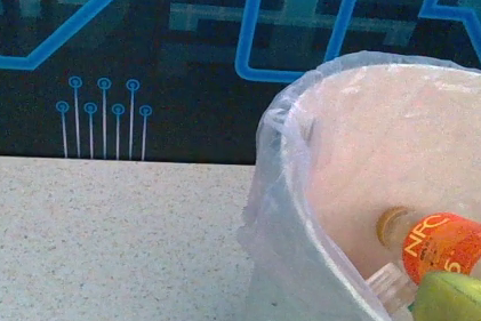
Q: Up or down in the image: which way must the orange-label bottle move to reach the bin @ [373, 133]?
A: up
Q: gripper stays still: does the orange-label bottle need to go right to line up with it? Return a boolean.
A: false
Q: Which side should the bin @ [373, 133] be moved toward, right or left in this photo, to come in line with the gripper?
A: left
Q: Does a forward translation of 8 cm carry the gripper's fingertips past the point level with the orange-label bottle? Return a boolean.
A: false
